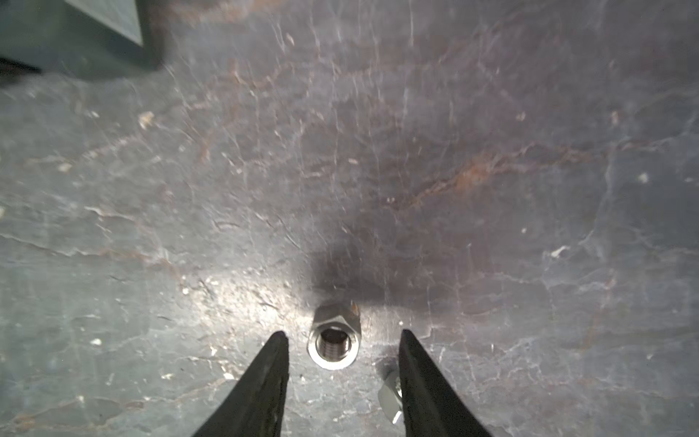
* **fingertips to the single silver nut at [335, 346] (cm):** 3
